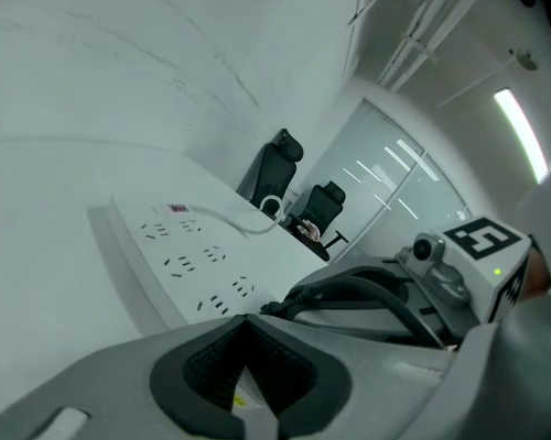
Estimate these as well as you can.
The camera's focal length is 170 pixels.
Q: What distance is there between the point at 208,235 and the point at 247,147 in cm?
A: 84.0 centimetres.
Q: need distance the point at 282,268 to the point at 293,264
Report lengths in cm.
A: 5.0 centimetres.
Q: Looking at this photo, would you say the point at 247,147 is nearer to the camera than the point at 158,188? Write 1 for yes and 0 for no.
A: 0
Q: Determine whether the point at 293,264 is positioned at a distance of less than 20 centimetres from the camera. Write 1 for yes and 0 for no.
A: 0
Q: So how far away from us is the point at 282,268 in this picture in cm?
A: 28.4 centimetres.
